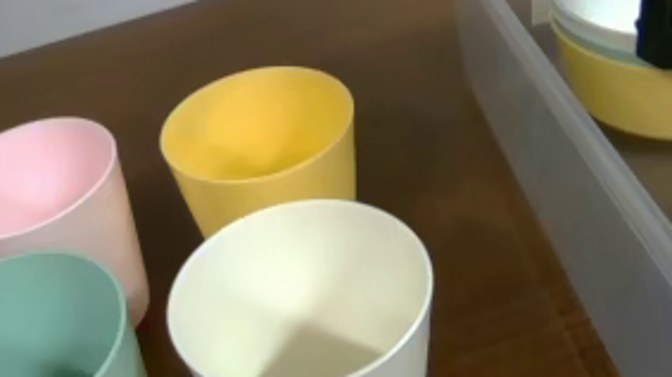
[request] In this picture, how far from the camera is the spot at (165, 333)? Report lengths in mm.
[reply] about 333mm
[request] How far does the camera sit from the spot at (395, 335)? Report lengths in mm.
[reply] about 262mm
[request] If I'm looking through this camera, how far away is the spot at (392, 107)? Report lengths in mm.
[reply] about 443mm
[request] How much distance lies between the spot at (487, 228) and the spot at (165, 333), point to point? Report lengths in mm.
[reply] about 151mm
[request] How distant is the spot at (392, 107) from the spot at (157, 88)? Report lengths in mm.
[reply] about 164mm
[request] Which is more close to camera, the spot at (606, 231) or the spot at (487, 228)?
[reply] the spot at (606, 231)
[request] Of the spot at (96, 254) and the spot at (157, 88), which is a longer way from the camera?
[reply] the spot at (157, 88)
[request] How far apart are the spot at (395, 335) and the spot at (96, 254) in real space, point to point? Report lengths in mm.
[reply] about 118mm
